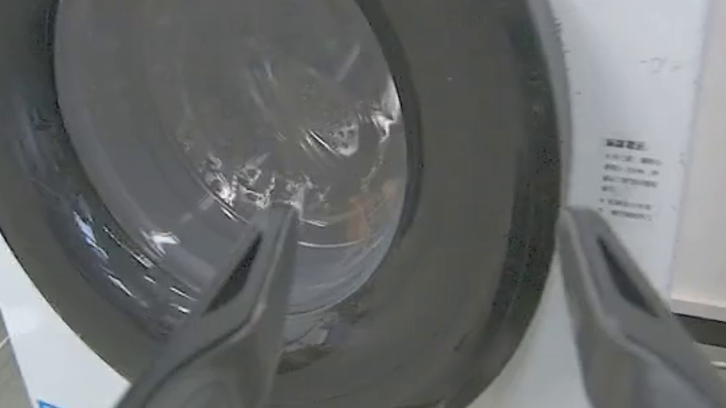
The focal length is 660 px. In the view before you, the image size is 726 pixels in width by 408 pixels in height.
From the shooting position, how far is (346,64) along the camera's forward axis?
1.389 feet

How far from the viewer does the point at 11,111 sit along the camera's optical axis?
1.736 feet

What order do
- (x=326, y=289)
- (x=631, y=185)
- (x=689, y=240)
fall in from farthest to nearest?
(x=689, y=240), (x=326, y=289), (x=631, y=185)

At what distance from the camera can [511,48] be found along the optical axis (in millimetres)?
310

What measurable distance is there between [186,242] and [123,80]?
0.14 meters

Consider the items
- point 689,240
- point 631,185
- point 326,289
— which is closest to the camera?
point 631,185

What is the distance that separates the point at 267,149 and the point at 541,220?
238 millimetres

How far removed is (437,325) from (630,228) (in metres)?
0.12

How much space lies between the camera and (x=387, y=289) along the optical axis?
0.41m

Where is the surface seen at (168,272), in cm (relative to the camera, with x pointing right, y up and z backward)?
(-15.8, -5.6, -55.1)

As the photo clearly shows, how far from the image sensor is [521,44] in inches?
12.09

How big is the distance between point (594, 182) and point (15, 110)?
0.44 meters

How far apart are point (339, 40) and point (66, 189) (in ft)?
0.90

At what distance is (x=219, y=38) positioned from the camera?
472 mm

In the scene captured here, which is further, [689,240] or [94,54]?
[689,240]

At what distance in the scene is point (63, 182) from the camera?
546mm

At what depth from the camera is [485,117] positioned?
0.33m

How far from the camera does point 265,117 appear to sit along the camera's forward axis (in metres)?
0.48

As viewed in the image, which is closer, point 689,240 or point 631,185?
point 631,185

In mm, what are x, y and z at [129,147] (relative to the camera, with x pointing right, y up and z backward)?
(-191, 46, -552)

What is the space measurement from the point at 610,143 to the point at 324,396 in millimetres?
255

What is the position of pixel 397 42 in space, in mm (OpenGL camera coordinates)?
(19, 87, -352)
